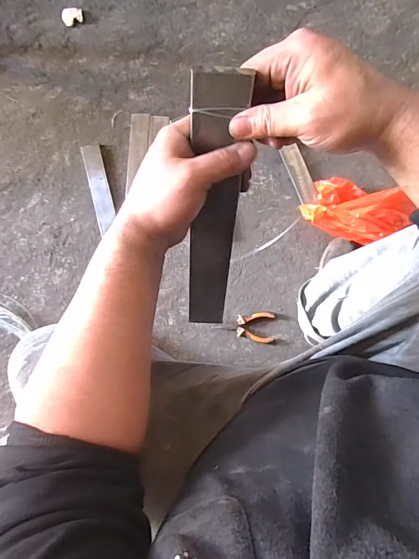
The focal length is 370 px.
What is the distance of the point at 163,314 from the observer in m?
0.917

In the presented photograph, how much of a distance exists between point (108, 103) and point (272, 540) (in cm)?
100.7

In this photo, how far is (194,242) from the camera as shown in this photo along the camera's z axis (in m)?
0.420

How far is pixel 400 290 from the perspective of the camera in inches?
19.42

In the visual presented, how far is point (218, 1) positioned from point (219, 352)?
0.938m

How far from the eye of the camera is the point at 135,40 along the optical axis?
1.002 metres

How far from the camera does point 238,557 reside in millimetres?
213

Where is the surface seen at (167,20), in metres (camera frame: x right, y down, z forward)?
(-0.114, -0.701, 1.013)

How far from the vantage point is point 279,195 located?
3.164 feet

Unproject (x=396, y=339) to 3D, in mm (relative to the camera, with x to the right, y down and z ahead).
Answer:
(236, 76, 472)

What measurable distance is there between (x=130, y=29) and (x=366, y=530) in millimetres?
1179

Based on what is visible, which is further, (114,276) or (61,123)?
(61,123)

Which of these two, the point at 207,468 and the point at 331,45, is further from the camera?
the point at 207,468

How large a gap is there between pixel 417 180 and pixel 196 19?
96.7 centimetres

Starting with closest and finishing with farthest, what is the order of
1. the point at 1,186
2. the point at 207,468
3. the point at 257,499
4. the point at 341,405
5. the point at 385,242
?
the point at 257,499 < the point at 341,405 < the point at 207,468 < the point at 385,242 < the point at 1,186

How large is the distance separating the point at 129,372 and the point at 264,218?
0.707 m

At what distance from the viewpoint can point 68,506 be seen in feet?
0.868

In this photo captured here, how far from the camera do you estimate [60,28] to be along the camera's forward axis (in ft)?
3.290

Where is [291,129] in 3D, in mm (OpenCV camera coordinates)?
(64, -118, 293)

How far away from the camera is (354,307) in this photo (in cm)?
73.1

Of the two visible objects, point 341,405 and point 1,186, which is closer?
point 341,405

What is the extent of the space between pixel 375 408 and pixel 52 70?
1097 millimetres

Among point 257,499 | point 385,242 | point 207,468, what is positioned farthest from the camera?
point 385,242
